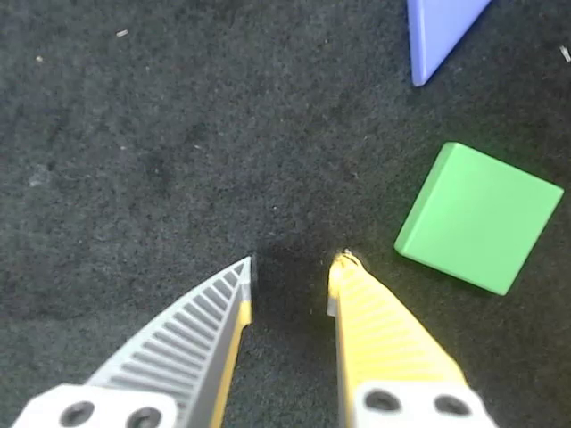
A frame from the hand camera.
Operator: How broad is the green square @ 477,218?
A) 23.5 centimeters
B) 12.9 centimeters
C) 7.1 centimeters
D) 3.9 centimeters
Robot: D
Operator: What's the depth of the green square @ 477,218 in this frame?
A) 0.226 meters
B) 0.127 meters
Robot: B
